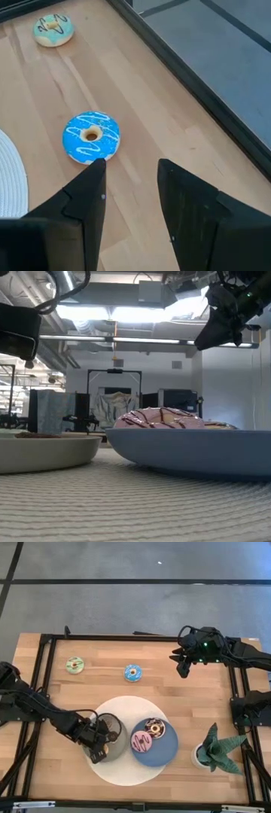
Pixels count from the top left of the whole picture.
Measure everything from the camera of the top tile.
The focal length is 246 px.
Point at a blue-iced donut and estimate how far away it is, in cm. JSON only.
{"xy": [91, 137], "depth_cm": 36.2}
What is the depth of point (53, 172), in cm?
35.4
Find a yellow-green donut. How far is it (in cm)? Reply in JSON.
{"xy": [54, 30], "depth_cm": 48.2}
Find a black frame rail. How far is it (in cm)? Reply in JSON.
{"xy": [182, 68], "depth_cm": 42.4}
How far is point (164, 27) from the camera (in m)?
1.798
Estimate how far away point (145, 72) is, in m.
0.441
